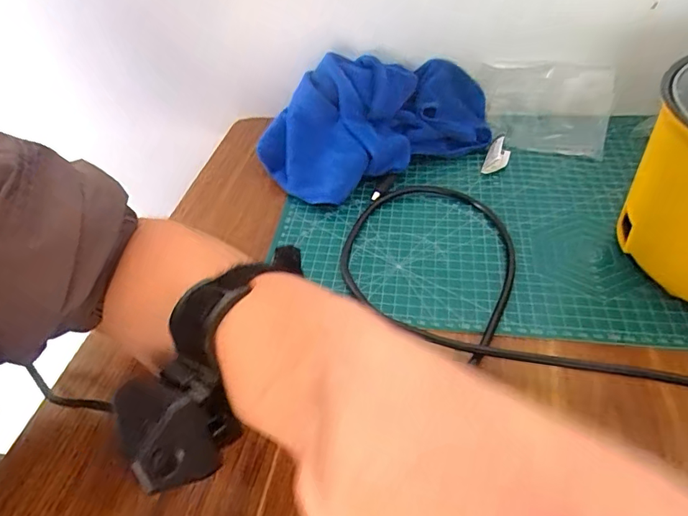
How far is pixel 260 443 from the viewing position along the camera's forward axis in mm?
290

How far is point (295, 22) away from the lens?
437 mm

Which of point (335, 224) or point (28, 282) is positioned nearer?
point (28, 282)

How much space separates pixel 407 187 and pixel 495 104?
0.156 meters

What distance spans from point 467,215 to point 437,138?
0.102 m

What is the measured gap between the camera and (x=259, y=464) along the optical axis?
11.15 inches

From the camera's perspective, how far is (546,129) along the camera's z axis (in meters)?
0.487

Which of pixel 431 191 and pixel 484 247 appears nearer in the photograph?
pixel 484 247

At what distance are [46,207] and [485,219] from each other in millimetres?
335

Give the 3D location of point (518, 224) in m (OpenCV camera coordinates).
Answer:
(0.153, -0.029, 0.419)

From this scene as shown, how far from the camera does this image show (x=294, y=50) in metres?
0.502

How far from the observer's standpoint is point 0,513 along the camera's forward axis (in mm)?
278

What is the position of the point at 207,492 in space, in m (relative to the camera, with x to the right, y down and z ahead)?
(-0.080, 0.138, 0.277)

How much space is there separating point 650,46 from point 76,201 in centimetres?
53.0

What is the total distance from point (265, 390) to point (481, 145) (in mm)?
399

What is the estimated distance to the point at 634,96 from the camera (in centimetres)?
49.7

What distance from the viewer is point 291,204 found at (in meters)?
0.463

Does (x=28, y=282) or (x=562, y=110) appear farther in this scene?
(x=562, y=110)

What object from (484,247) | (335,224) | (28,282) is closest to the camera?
(28,282)

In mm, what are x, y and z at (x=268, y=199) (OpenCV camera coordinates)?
(-76, -59, 474)

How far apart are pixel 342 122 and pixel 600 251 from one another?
25.5 centimetres

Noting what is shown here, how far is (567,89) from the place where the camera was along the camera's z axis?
49.5 cm

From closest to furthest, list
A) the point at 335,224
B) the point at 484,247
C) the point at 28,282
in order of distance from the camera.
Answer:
the point at 28,282 < the point at 484,247 < the point at 335,224
